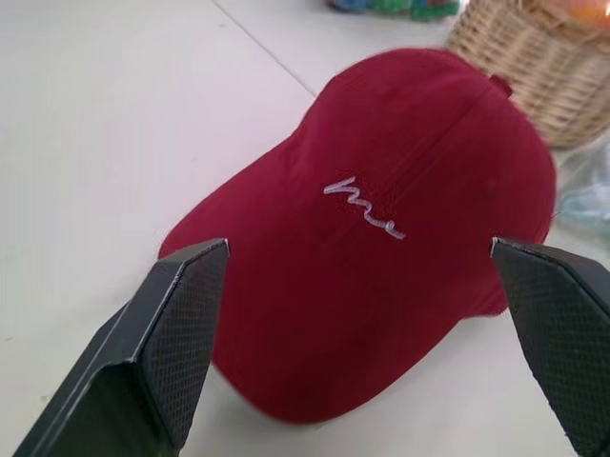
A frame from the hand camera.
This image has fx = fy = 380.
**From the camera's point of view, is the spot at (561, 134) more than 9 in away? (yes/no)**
Yes.

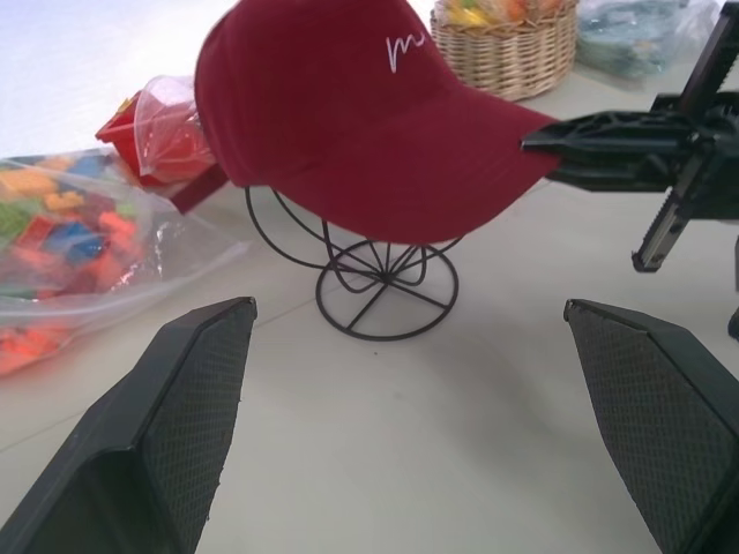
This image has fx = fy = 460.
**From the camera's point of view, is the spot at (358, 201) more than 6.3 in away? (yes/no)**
Yes.

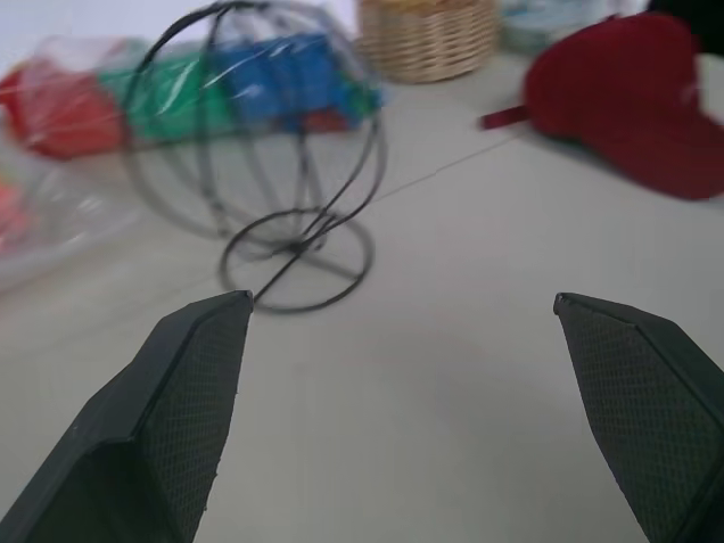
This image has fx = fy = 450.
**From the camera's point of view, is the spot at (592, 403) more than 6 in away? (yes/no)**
No.

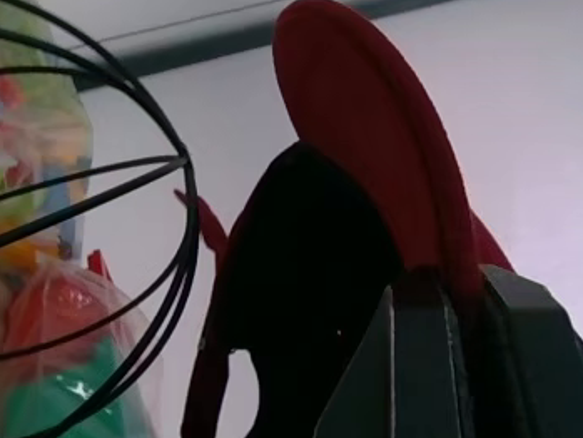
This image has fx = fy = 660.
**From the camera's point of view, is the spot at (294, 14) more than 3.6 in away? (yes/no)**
Yes.

